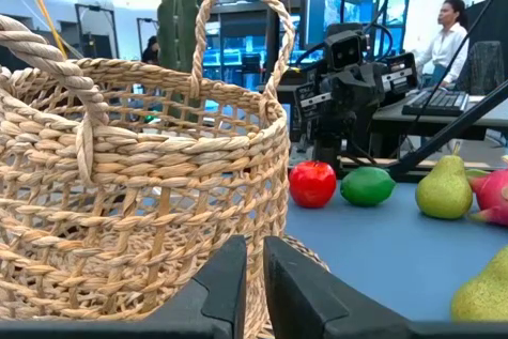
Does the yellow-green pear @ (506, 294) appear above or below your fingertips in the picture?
In the picture, the yellow-green pear @ (506, 294) is below the fingertips.
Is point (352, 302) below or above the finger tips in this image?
Point (352, 302) appears below the finger tips in the image.
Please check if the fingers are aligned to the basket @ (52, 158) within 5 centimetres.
Nope.
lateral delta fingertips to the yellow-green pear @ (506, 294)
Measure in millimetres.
217 millimetres to the right.
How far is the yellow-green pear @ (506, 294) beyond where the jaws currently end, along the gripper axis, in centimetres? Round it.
14 centimetres from the fingertips.
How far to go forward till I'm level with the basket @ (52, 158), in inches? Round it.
Approx. 2 inches.
